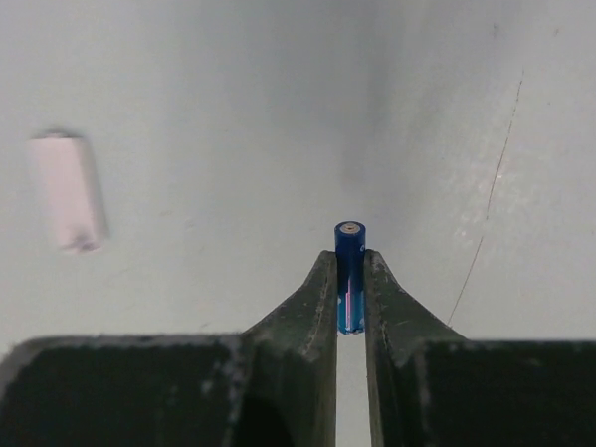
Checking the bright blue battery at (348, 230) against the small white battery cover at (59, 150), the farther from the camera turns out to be the small white battery cover.
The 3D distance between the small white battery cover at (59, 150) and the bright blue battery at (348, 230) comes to 16.9 centimetres.
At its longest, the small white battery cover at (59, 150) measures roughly 6.4 centimetres.
